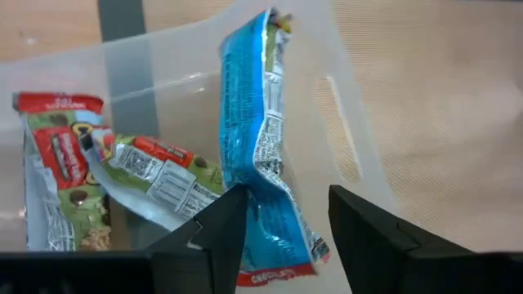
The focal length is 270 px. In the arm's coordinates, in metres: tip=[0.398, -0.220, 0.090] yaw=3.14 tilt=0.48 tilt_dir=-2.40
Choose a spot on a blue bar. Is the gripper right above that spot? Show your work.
Blue bar: at (254, 155)
Going straight down, the gripper lands at: (288, 195)
Offset right in the image ≈ -0.016 m
Offset up in the image ≈ 0.017 m
Image right, in the arm's axes = (cos(yaw), sin(yaw)) = (cos(3.14), sin(3.14)) = (-1.000, 0.002)
Image up, in the arm's axes = (-sin(yaw), cos(yaw)) = (-0.002, -1.000)
Move = offset right * image right + offset up * image up = -0.016 * (-1.000, 0.002) + 0.017 * (-0.002, -1.000) = (0.016, -0.017) m
Target = tip + move = (0.398, -0.220) + (0.016, -0.017) = (0.414, -0.237) m
Distance to move = sqrt(0.016^2 + (-0.017)^2) = 0.023 m
Lined up (within 0.02 m)? 0.023 >= 0.02, so no
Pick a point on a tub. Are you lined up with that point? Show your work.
Tub: at (328, 106)
Going straight down, the gripper lands at: (288, 195)
Offset right in the image ≈ 0.073 m
Offset up in the image ≈ 0.050 m
Image right, in the arm's axes = (cos(yaw), sin(yaw)) = (cos(3.14), sin(3.14)) = (-1.000, 0.002)
Image up, in the arm's axes = (-sin(yaw), cos(yaw)) = (-0.002, -1.000)
Move = offset right * image right + offset up * image up = 0.073 * (-1.000, 0.002) + 0.050 * (-0.002, -1.000) = (-0.073, -0.050) m
Target = tip + move = (0.398, -0.220) + (-0.073, -0.050) = (0.325, -0.270) m
Distance to move = sqrt((-0.073)^2 + (-0.050)^2) = 0.088 m
Lined up (within 0.02 m)? 0.088 >= 0.02, so no
